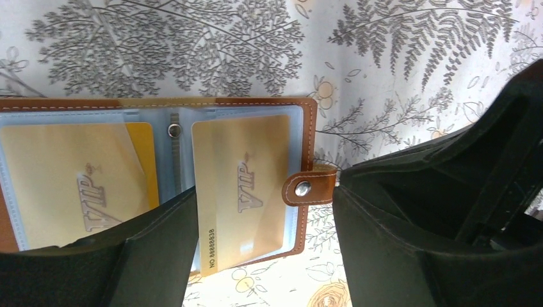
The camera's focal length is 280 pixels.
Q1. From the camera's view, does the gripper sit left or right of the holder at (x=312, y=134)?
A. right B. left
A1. B

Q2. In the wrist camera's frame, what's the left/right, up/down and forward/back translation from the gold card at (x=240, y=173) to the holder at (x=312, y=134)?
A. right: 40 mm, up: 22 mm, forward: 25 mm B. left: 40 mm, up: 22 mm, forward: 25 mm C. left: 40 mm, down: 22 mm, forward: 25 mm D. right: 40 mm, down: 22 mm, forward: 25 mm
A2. A

